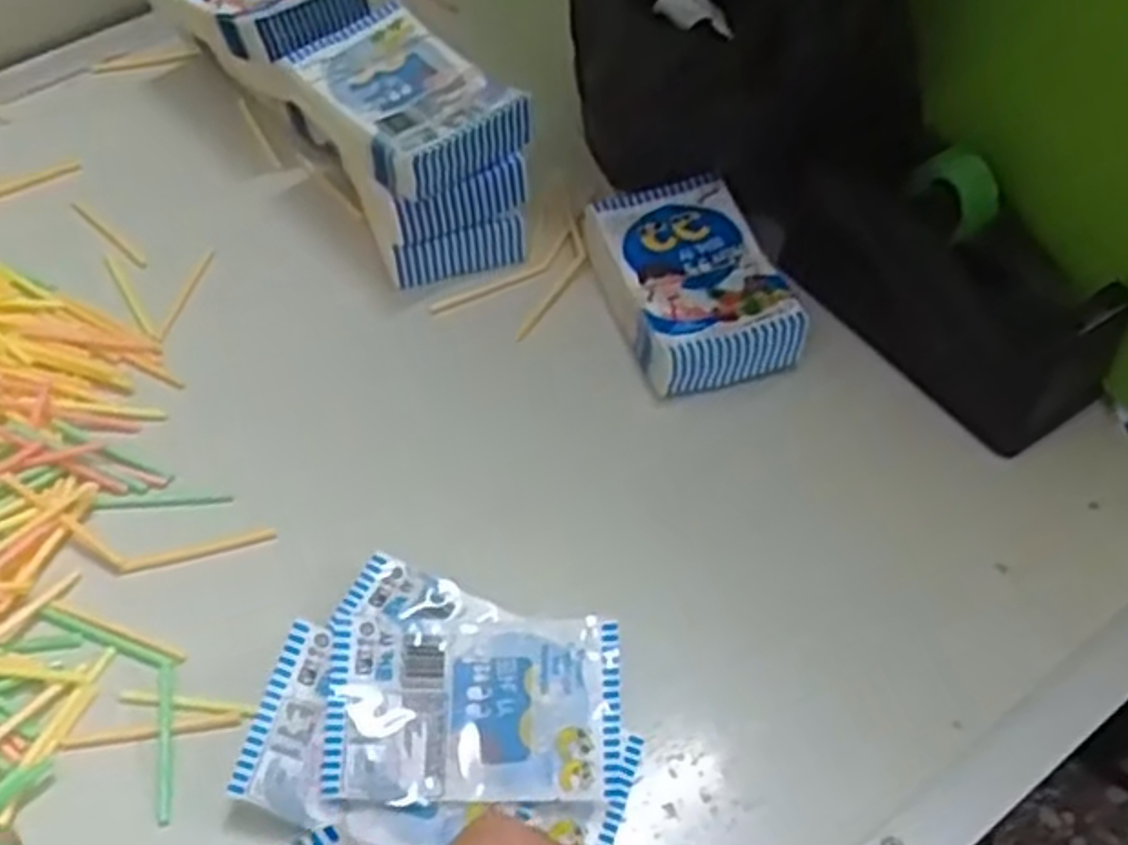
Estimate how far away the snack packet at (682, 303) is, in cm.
52.8
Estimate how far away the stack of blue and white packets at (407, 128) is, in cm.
54.7
